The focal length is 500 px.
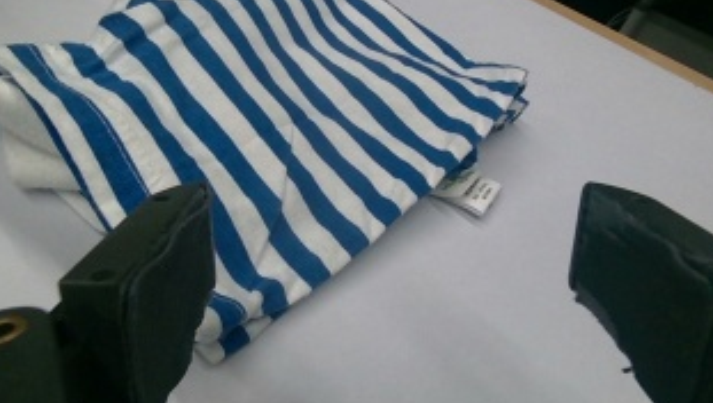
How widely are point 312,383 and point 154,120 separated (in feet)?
0.317

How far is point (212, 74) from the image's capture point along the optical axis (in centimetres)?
18.2

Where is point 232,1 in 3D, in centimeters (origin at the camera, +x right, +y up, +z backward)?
(-5.3, 8.6, -20.8)

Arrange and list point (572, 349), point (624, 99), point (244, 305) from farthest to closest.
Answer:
point (624, 99)
point (572, 349)
point (244, 305)

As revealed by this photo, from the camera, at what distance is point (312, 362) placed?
0.484 ft

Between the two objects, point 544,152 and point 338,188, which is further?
point 544,152

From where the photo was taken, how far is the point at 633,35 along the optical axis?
5.059 feet

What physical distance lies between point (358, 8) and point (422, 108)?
82 millimetres

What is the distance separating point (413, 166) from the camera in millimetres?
196

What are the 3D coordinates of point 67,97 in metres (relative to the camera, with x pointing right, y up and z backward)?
(-0.088, 0.032, -0.149)

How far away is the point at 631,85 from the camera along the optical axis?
0.346 m

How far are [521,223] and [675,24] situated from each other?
5.421 feet

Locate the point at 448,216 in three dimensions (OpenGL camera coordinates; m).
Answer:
(0.038, -0.006, -0.206)

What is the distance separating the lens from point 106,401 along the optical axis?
0.065 meters

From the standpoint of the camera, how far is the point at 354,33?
24.9cm

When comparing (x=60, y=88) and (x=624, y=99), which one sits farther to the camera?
(x=624, y=99)

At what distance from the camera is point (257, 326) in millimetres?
148

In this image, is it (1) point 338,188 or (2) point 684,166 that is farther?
(2) point 684,166

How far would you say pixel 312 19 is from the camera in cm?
23.7

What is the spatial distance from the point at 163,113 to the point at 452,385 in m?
0.128

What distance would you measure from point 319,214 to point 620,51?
33.2 centimetres

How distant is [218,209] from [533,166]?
160mm

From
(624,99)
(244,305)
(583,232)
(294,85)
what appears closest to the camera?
(583,232)
